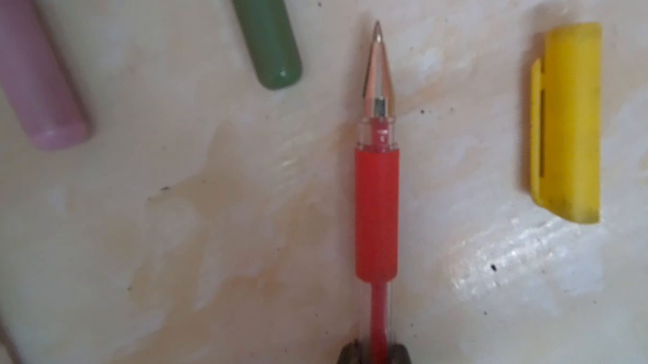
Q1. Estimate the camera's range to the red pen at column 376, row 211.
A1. 0.081 metres.

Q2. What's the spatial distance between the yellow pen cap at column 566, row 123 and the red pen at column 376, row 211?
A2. 0.046 metres.

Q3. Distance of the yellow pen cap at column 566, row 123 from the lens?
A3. 0.079 metres.

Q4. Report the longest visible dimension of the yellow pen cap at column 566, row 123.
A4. 0.040 metres.

